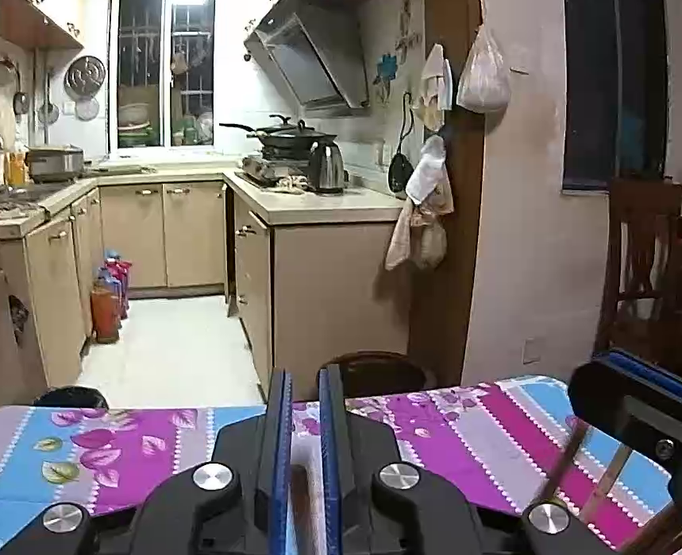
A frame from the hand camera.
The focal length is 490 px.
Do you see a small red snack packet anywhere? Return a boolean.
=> False
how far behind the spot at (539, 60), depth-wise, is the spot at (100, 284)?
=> 0.96 m
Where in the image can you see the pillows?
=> I can't find the pillows in this picture.
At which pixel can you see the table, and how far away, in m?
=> (28, 475), 0.39 m
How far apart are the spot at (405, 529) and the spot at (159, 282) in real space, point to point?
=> 3.03 m
